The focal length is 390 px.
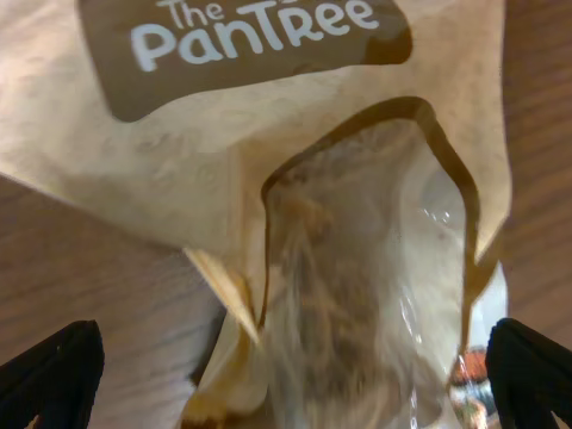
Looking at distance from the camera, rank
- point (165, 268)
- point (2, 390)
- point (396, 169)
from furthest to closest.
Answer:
point (165, 268) → point (396, 169) → point (2, 390)

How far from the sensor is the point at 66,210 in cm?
13.4

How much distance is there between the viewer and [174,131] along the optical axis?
114 millimetres

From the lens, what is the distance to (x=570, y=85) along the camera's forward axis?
119mm

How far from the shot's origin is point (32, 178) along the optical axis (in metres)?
0.128

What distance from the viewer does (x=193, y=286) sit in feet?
0.442

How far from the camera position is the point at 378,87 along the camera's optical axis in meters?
0.110

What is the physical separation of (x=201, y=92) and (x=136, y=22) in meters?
0.028

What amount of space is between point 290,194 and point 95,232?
0.230 feet

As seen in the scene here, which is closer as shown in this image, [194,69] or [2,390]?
[2,390]

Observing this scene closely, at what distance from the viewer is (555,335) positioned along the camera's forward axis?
0.425 ft

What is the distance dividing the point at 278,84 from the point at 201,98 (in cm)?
2.3

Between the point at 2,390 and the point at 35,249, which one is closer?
the point at 2,390

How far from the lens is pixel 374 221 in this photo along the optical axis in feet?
0.368

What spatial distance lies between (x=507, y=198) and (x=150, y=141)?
4.45 inches

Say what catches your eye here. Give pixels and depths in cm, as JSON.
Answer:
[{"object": "PanTree pouch", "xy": [278, 154], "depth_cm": 11.4}]

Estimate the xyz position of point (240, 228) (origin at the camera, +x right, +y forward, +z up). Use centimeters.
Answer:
(-1.3, 11.5, -0.4)

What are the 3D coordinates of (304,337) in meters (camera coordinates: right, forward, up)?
(0.005, 0.110, -0.035)
